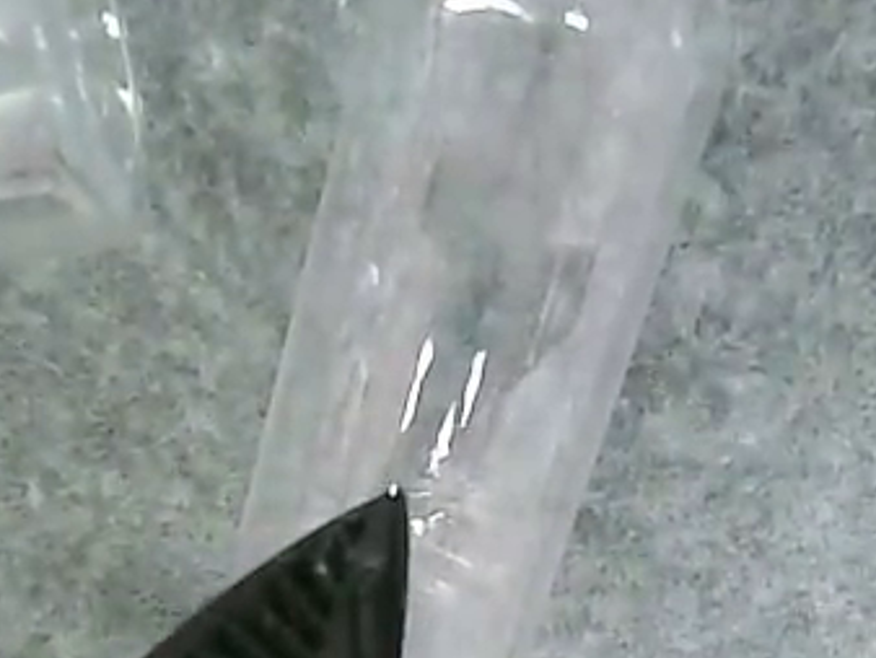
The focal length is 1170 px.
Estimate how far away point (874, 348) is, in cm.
18.2
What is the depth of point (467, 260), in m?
0.17
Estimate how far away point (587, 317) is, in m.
0.17
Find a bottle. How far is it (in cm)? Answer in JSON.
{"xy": [535, 76], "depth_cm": 16.1}
